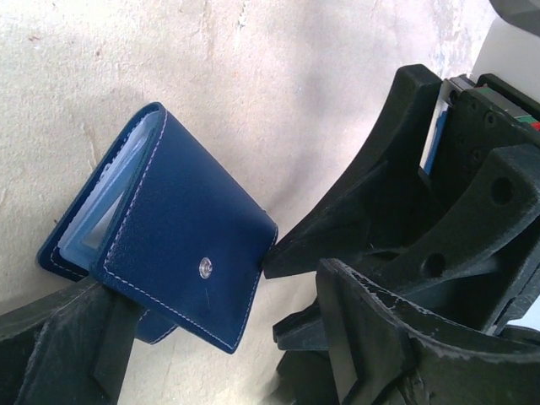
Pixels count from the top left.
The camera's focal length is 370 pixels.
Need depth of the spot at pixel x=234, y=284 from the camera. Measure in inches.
In this image, the depth of the spot at pixel x=234, y=284 is roughly 6.9 in.
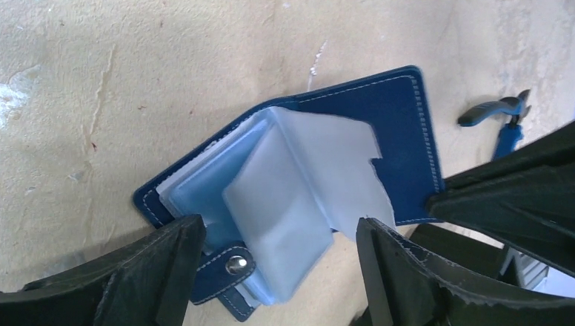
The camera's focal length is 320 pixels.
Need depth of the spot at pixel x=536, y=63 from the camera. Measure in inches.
In this image, the depth of the spot at pixel x=536, y=63 is roughly 16.3 in.
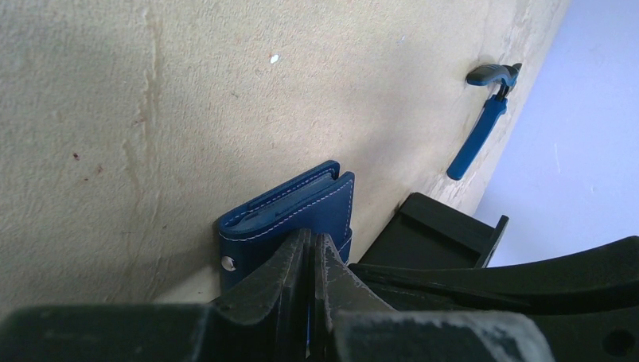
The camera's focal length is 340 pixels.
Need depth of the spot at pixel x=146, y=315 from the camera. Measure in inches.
In this image, the depth of the spot at pixel x=146, y=315 is roughly 1.3 in.
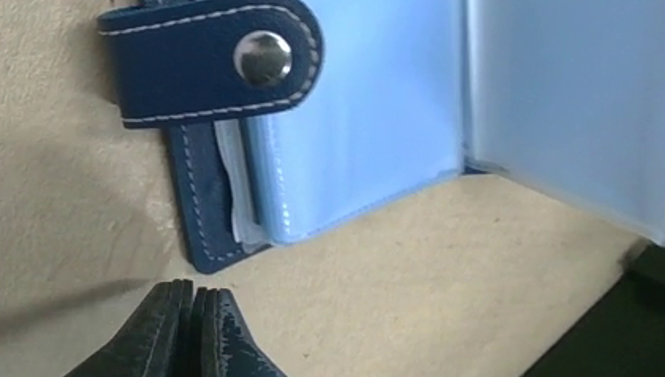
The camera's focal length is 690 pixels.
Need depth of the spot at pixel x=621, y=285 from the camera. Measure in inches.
In this image, the depth of the spot at pixel x=621, y=285 is roughly 11.0 in.
